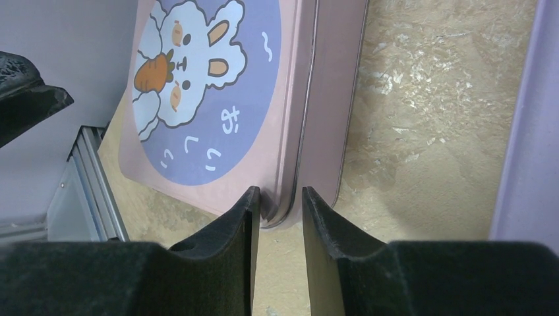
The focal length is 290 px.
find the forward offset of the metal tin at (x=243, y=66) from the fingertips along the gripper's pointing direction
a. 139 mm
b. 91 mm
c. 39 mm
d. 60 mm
d
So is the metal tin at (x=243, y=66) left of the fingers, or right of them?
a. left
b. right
a
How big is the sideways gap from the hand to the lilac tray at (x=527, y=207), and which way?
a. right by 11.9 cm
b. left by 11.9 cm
a
